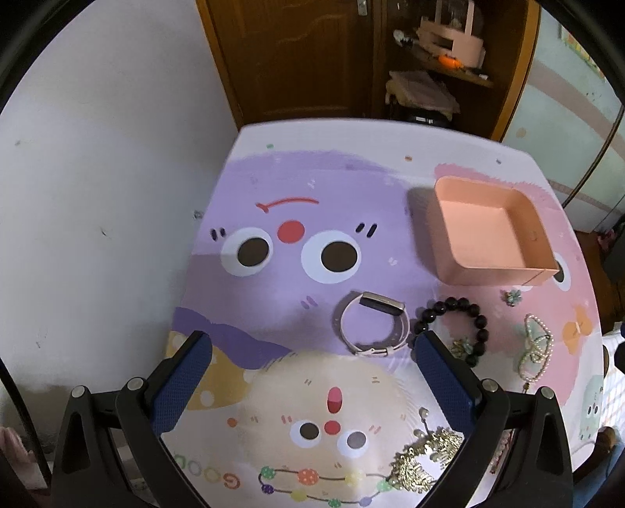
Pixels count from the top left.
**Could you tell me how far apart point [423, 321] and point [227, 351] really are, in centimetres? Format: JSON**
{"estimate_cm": 20.2}

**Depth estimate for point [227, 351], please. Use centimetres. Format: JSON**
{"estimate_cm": 22.8}

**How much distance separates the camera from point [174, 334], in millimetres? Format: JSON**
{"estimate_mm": 240}

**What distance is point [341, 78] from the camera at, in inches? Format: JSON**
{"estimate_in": 41.4}

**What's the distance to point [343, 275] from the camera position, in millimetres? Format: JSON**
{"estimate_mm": 258}

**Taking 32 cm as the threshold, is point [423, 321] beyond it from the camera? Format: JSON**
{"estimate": false}

